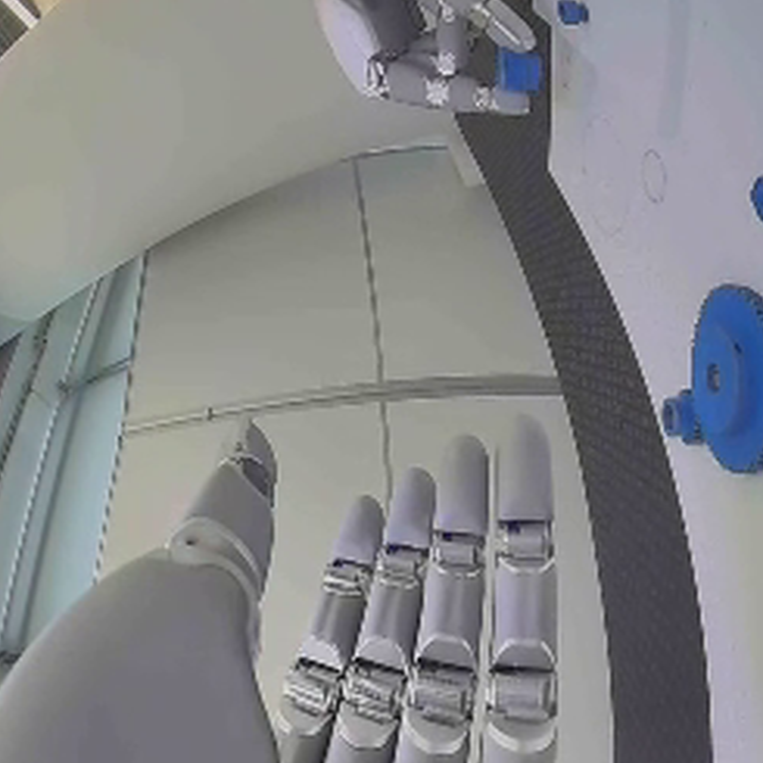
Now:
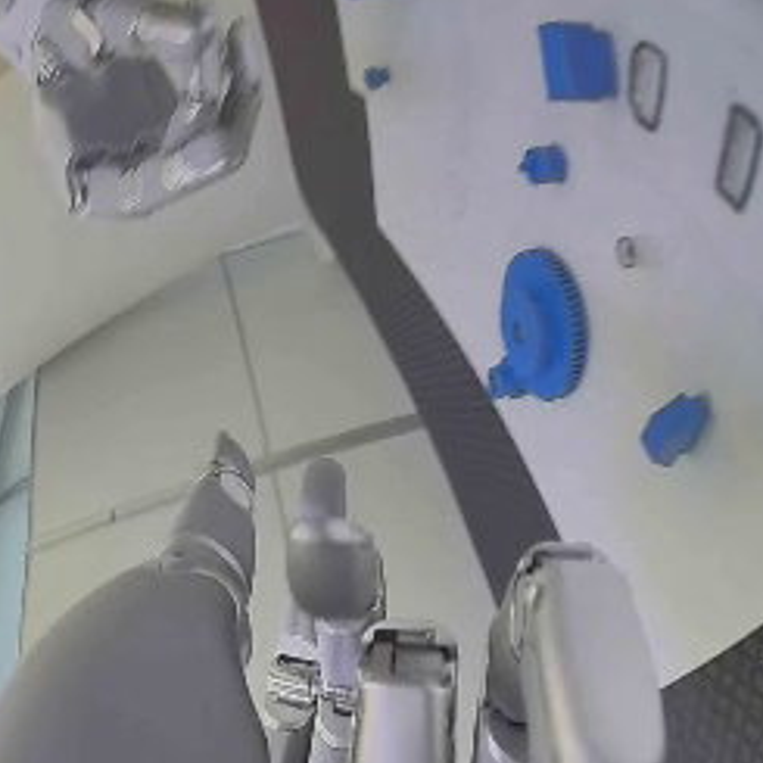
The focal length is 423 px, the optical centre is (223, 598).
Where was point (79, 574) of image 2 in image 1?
[174, 464]
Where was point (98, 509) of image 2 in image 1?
[199, 401]
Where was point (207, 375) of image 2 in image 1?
[327, 282]
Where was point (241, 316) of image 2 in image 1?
[369, 226]
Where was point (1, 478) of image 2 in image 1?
[102, 354]
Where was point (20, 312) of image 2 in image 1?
[134, 190]
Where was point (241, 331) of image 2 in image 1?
[368, 243]
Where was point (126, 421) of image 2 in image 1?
[237, 316]
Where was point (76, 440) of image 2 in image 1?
[183, 328]
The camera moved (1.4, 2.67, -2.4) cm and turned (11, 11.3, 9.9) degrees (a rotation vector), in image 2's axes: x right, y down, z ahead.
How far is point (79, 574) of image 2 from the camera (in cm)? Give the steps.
Match in image 1: (174, 464)
Lens distortion: too large to triangulate
Estimated depth ≈ 131.4 cm
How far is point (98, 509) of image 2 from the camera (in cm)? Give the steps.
Match in image 1: (199, 401)
Lens distortion: too large to triangulate
Estimated depth ≈ 134.8 cm
